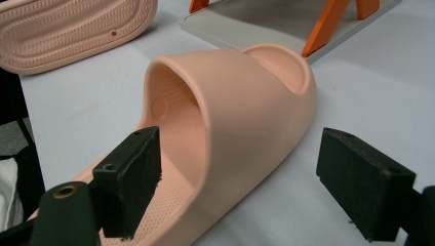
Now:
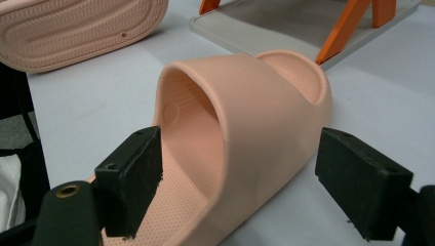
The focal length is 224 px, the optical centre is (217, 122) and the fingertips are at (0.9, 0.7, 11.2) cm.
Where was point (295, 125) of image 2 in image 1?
[279, 114]
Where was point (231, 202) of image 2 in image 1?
[218, 188]
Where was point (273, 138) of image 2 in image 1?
[257, 128]
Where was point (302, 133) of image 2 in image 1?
[285, 122]
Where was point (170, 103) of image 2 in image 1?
[158, 98]
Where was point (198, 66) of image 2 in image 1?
[182, 60]
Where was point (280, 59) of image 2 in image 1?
[266, 53]
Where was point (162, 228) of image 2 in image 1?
[151, 216]
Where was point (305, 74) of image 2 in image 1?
[289, 66]
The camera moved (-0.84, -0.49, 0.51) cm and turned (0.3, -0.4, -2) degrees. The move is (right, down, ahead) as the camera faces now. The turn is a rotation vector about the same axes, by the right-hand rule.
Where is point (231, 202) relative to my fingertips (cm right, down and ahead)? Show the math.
Same point in image 1: (218, 188)
Lens distortion: small
Corrected for the turn = (218, 188) rotated by (-0.3, 0.4, 2) degrees = (217, 189)
Shift in x = 217 - 231 = -14 px
Pixels from centre = 217 - 217 = 0 px
Depth = (focal length · move right - pixels from centre · move ahead) / shift = (224 · (-0.84) - 0 · 0.51) / (-14) = (-188.16 - 0) / (-14) = -188.16 / (-14) = 13.4 cm
Right of the camera = (x - centre x) · depth / focal length = (231 - 217) · 13.4 / 224 = 0.8 cm
Down from the camera = (y - centre y) · depth / focal length = (202 - 122) · 13.4 / 224 = 4.8 cm
Offset = (right, down, depth) - fingertips = (0.8, 4.8, 13.4) - (0.9, 0.7, 11.2) = (-0.1, 4.1, 2.2) cm
Between the fingers? no
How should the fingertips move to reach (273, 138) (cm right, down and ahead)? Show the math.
Same point in image 1: (257, 128)
Lens distortion: small
Corrected for the turn = (257, 128) rotated by (-0.3, 0.4, 2) degrees = (258, 131)
Shift in x = 258 - 273 = -15 px
Pixels from centre = 258 - 217 = 41 px
Depth = (focal length · move right - pixels from centre · move ahead) / shift = (224 · (-0.84) - 41 · 0.51) / (-15) = (-188.16 - 20.91) / (-15) = -209.07 / (-15) = 13.9 cm
Right of the camera = (x - centre x) · depth / focal length = (273 - 217) · 13.9 / 224 = 3.5 cm
Down from the camera = (y - centre y) · depth / focal length = (138 - 122) · 13.9 / 224 = 1.0 cm
Offset = (right, down, depth) - fingertips = (3.5, 1.0, 13.9) - (0.9, 0.7, 11.2) = (2.6, 0.3, 2.7) cm
Between the fingers? no
